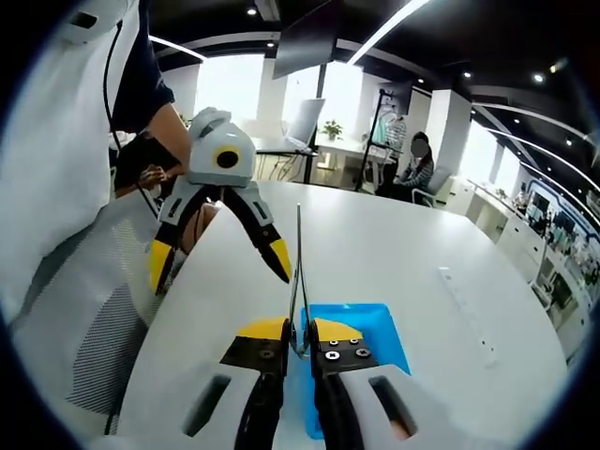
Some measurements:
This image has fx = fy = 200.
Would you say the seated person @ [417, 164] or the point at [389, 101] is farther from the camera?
the seated person @ [417, 164]
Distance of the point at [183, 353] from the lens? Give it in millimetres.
185 mm
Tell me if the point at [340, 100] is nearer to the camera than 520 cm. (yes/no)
yes
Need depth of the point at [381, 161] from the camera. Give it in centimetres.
209.8 cm
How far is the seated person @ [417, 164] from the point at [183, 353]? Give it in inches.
93.8 in
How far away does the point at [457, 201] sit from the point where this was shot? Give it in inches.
97.4 in
